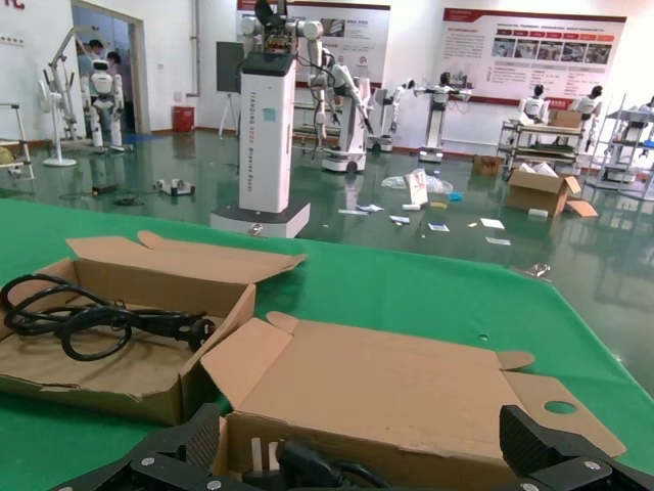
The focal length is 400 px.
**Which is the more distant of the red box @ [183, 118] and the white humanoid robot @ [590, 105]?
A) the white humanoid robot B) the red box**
B

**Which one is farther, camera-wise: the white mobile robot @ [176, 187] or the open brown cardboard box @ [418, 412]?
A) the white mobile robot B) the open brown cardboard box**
A

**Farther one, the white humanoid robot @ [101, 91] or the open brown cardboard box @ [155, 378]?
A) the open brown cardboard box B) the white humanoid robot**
B

